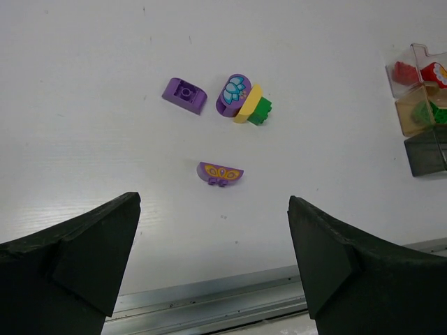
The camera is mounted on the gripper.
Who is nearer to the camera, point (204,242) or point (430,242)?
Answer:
point (204,242)
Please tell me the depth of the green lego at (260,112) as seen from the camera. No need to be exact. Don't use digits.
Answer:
forty-two centimetres
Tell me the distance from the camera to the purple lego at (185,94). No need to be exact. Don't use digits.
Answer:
forty centimetres
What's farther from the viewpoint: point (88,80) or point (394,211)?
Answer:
point (394,211)
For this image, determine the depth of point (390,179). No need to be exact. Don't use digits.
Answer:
forty-nine centimetres
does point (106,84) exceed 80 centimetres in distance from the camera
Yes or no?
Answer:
no
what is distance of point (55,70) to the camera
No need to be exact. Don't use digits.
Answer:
thirty-nine centimetres
